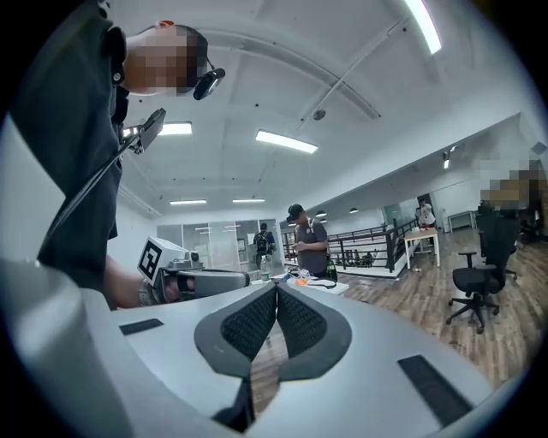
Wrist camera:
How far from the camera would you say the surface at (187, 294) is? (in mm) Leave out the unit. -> 163
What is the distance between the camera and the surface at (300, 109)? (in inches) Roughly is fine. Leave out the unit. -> 84
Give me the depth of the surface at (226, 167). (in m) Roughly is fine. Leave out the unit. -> 3.63
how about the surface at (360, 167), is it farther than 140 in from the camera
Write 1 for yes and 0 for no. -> 0
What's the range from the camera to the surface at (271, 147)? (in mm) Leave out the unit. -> 3140
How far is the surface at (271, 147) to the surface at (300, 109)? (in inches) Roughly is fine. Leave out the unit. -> 48
